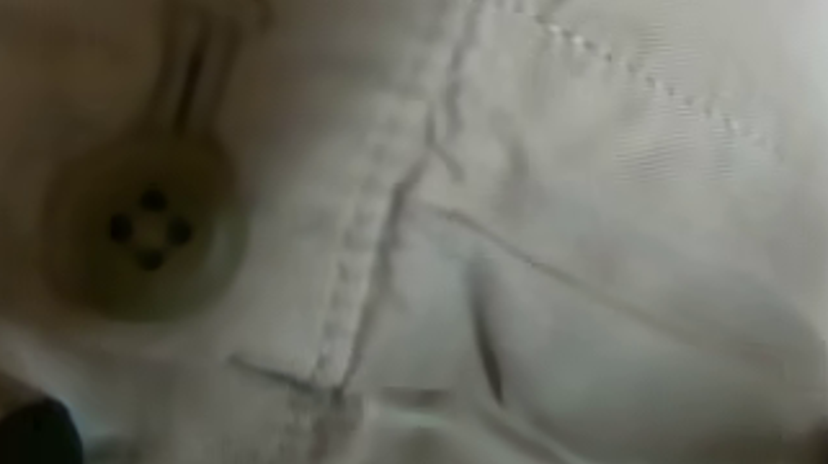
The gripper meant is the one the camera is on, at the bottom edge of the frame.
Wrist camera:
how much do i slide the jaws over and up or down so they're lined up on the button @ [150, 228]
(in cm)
Left: 3.0 cm, up: 2.9 cm
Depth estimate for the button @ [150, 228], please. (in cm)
Roughly 8.4 cm
